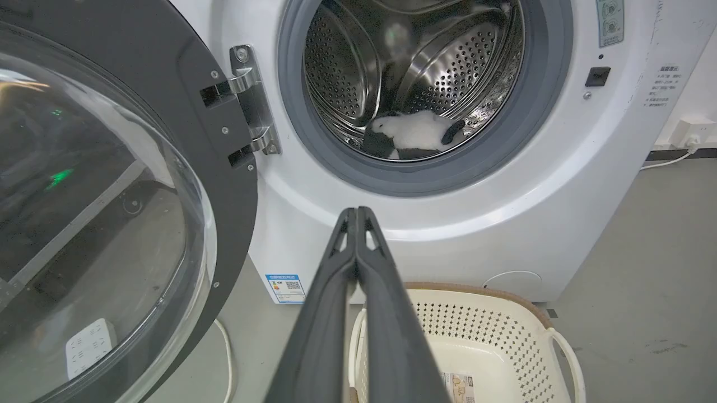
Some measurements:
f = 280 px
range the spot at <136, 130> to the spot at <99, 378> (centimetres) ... 24
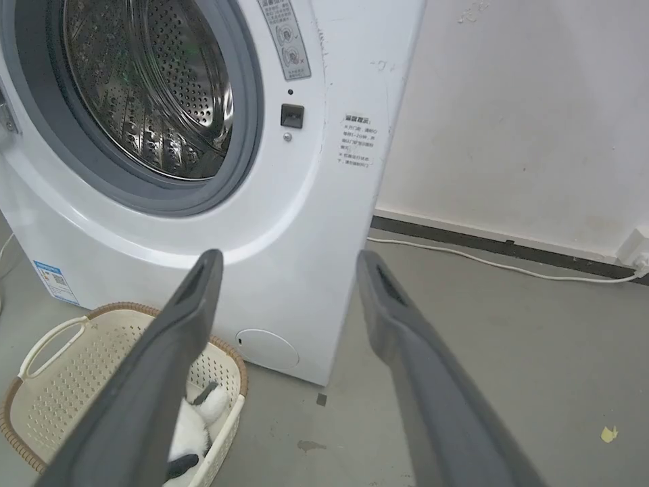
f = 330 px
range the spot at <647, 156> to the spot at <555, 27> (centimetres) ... 35
